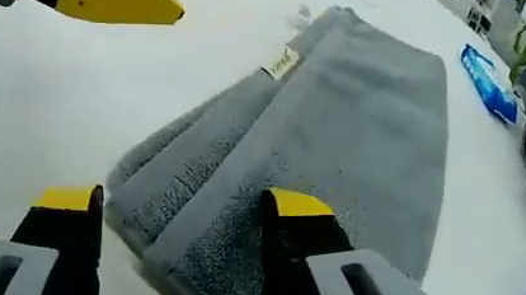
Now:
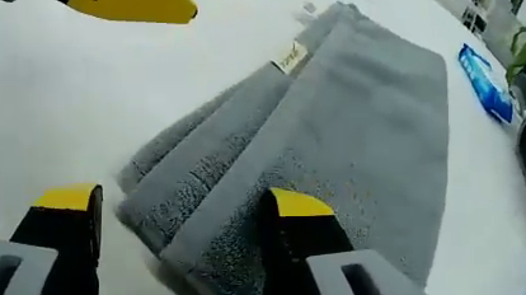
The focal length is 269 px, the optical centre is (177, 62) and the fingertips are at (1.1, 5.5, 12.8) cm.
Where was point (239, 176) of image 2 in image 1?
[224, 180]
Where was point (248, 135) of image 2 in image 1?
[233, 140]
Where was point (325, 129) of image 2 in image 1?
[313, 134]
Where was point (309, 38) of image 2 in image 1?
[302, 44]
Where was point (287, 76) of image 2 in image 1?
[277, 82]
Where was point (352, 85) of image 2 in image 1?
[342, 90]
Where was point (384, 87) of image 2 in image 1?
[376, 91]
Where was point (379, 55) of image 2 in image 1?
[372, 59]
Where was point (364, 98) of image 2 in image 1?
[354, 102]
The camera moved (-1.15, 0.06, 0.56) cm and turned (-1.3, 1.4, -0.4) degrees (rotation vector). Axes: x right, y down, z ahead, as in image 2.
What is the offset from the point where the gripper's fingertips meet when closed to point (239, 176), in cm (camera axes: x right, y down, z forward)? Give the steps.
In image 1: (224, 180)
Lens distortion: too large to triangulate
Estimated depth ≈ 12.1 cm
Right of the camera ≈ 3.0 cm
Down from the camera ≈ 5.6 cm
From the fingertips = (right, down, depth) - fingertips = (3.0, 5.6, 12.1) - (1.1, 5.5, 12.8) = (1.9, 0.1, -0.7) cm
Between the fingers? yes
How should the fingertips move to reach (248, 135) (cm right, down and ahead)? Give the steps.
In image 1: (233, 140)
Lens distortion: small
Corrected for the turn = (233, 140) rotated by (1.3, -1.4, 0.4) degrees = (225, 133)
Disparity in x = 225 - 248 = -23 px
Pixels from centre = 225 - 177 = 48 px
Depth = (focal length * move right - pixels from centre * move ahead) / disparity = (269 * (-1.15) - 48 * 0.56) / (-23) = (-309.35 - 26.88) / (-23) = -336.23 / (-23) = 14.6 cm
Right of the camera ≈ 4.0 cm
Down from the camera ≈ 4.1 cm
From the fingertips = (right, down, depth) - fingertips = (4.0, 4.1, 14.6) - (1.1, 5.5, 12.8) = (2.9, -1.4, 1.8) cm
Between the fingers? no
